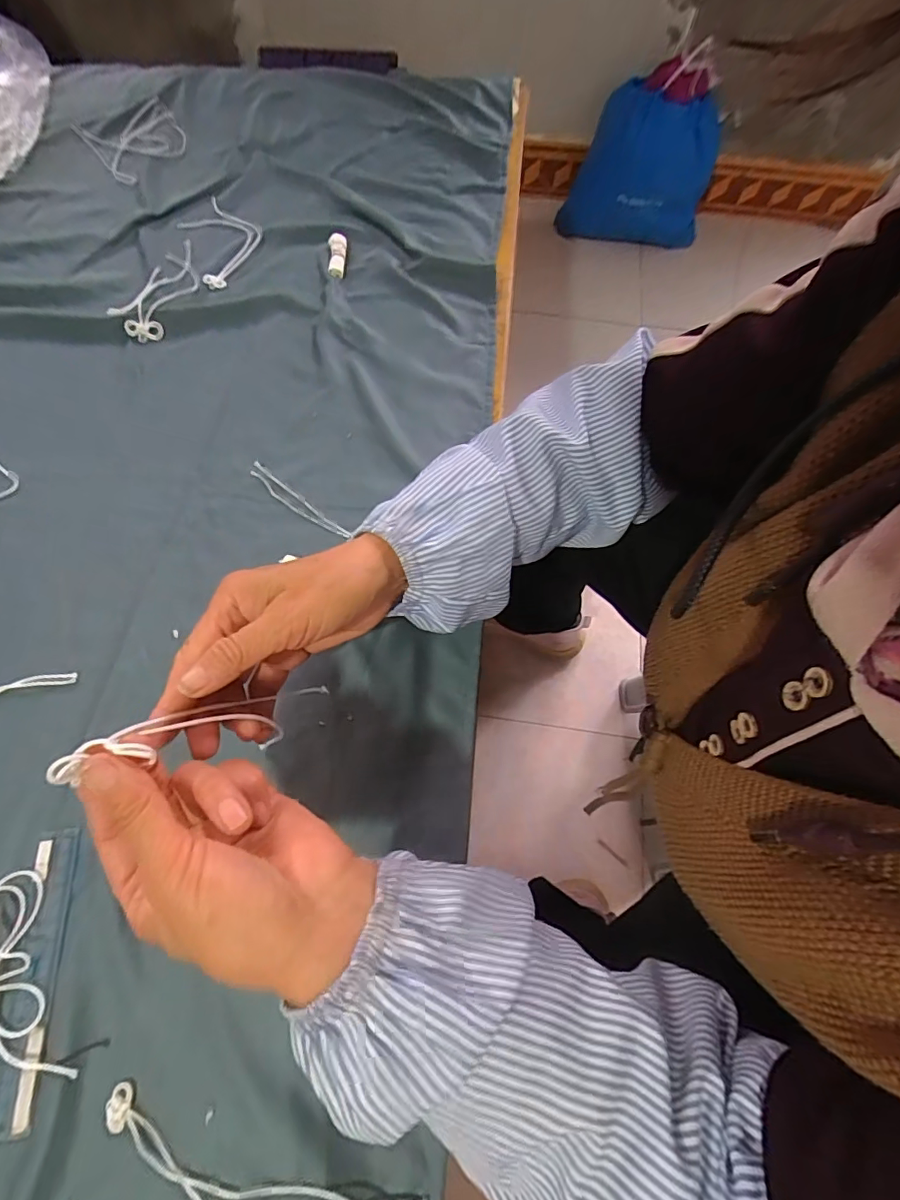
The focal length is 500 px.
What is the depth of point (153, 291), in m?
0.532
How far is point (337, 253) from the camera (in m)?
0.545
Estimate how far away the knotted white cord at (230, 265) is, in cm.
57.9
